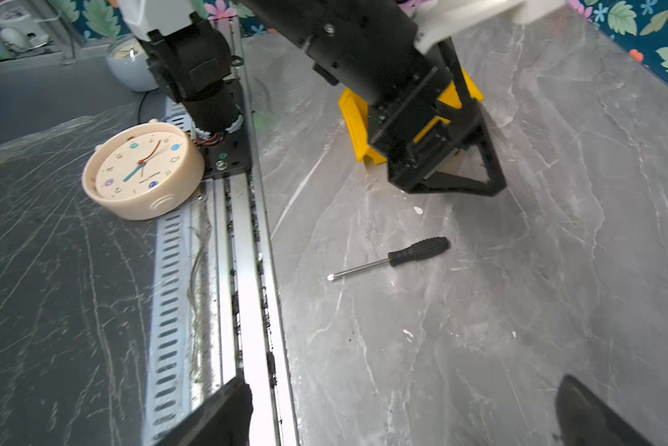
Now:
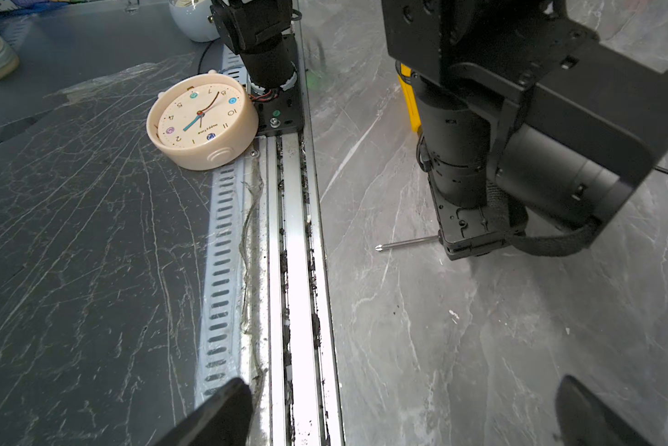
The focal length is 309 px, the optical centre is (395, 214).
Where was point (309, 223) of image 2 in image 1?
[261, 260]
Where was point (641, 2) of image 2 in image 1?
[554, 32]
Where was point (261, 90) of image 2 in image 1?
[206, 135]
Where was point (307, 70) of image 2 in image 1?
[254, 112]
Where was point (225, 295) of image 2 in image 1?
[173, 346]
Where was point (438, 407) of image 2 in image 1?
[397, 427]
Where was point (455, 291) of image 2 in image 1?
[408, 310]
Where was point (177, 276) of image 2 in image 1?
[120, 332]
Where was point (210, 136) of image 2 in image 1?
[153, 184]
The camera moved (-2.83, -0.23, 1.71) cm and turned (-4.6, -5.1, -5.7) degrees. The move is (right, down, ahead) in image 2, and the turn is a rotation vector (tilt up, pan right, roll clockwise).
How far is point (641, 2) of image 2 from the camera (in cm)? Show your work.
In image 1: (554, 32)
Lens distortion: small, but non-square pixels can throw off triangulation
Estimated depth: about 56.8 cm
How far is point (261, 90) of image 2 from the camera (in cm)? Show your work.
In image 1: (206, 135)
Lens distortion: small, but non-square pixels can throw off triangulation
Estimated depth: about 45.0 cm
